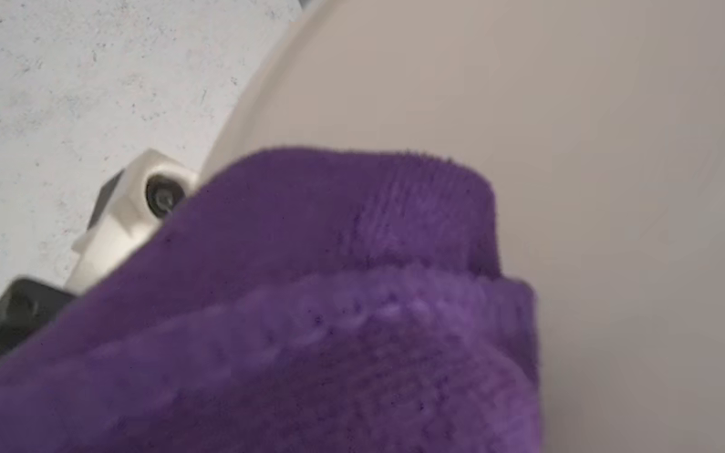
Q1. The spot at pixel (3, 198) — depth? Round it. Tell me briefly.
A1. Depth: 63 cm.

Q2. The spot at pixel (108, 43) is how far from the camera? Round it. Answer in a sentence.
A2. I'd estimate 68 cm.

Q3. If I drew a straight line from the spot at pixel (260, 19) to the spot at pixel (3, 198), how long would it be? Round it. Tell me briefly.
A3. About 35 cm apart.

